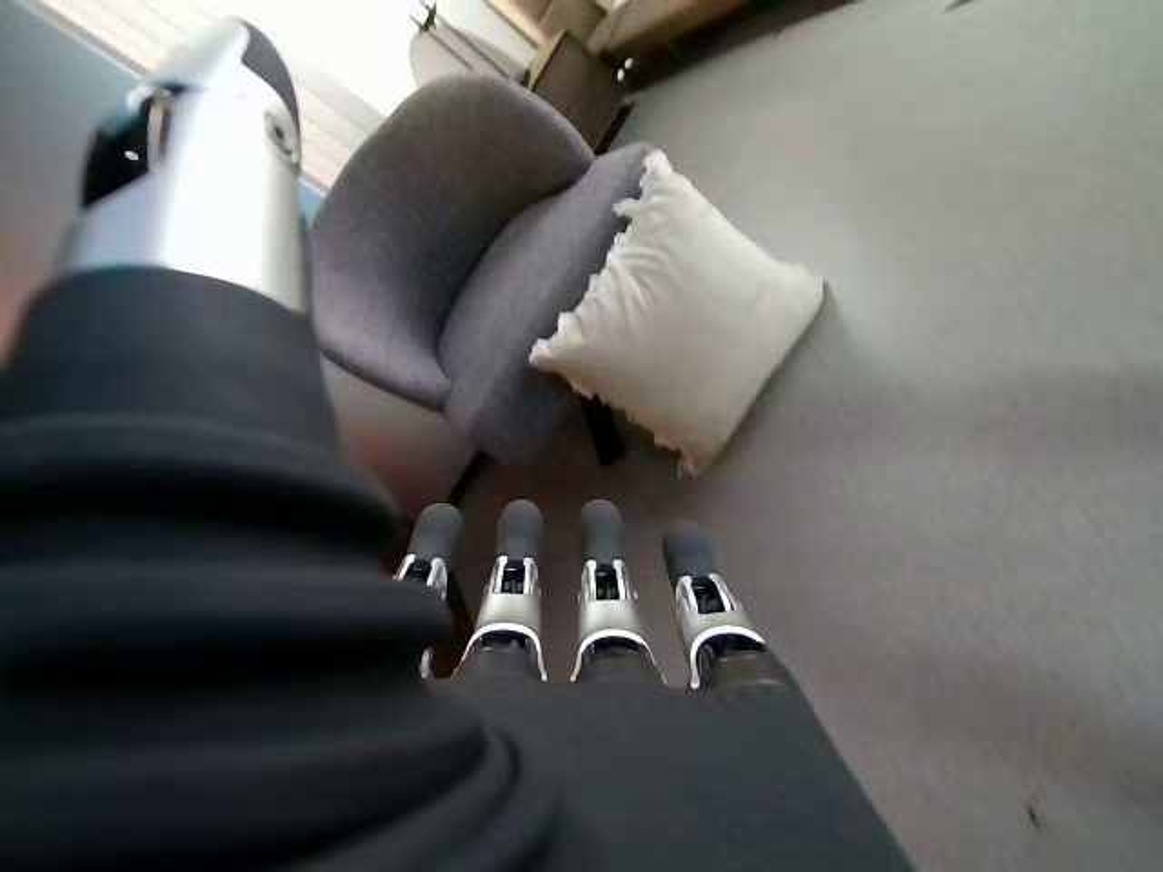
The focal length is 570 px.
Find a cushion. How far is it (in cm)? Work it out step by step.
Position in the image: (676, 335)
Edge pixels: (613, 405), (735, 230)
Size in pixels = √((735 - 613)² + (405 - 230)²) = 213 px
Physical size ≈ 37.3 cm
Distance = focal length × physical size / size in pixels = 570 × 37.3 / 213 = 99.8 cm
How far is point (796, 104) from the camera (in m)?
1.52
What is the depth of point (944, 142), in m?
1.07
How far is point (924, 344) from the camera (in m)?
0.90
